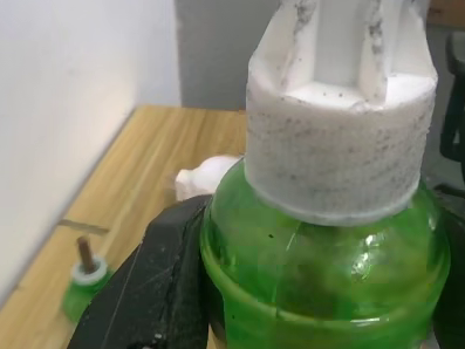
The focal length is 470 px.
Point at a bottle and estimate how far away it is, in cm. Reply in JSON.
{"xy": [325, 244], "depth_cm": 6.4}
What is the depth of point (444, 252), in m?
0.073
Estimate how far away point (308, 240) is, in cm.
6.4
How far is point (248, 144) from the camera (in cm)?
6.6
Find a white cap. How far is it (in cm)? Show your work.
Position in the image: (342, 77)
Opposite edges: (254, 53), (430, 59)
Size in pixels = √((430 - 254)² + (59 - 53)²) = 176 px
Actual size ≈ 2.3 cm
Distance from the camera = focal length · actual size / size in pixels = 470 · 2.3 / 176 = 6.1 cm
